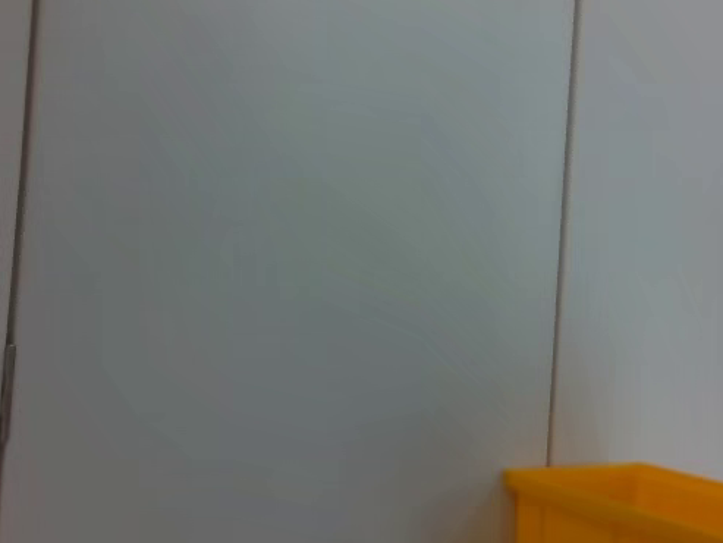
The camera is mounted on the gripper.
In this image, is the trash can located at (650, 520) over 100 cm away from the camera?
No.
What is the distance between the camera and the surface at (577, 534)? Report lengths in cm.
Around 58.9 cm.
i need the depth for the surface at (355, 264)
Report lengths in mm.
I'd say 540 mm.
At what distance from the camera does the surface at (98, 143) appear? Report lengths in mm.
428 mm.
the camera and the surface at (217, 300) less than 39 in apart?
Yes.
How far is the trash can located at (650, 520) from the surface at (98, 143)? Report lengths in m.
Around 0.379 m, point to point.
